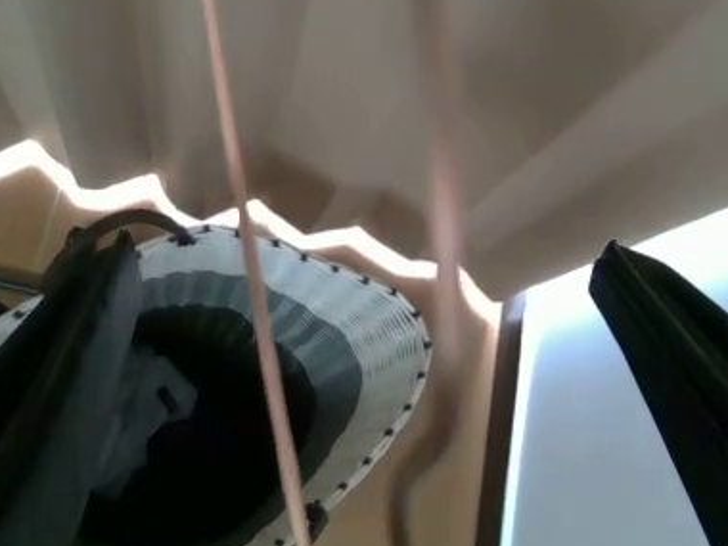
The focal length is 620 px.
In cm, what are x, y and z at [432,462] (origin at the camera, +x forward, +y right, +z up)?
(102.2, 11.1, -30.9)

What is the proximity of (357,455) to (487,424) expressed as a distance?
514 mm

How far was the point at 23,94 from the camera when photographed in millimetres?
767

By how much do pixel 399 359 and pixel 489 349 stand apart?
18.25 inches

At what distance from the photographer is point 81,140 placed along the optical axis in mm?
826

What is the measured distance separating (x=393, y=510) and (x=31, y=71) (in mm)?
801

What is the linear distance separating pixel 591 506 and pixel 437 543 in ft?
0.963

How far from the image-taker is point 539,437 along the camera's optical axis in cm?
92.5

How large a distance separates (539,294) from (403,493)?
15.19 inches

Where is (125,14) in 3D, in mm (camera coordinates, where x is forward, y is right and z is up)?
(590, -228, 247)

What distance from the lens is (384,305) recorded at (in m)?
0.654

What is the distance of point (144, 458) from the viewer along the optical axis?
2.830 feet

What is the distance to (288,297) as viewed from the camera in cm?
72.9

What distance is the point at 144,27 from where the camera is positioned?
2.017 feet

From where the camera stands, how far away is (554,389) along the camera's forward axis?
910 mm

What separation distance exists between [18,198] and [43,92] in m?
0.215

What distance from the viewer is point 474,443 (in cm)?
104.8

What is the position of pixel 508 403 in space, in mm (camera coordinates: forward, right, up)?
(1019, 233, -210)
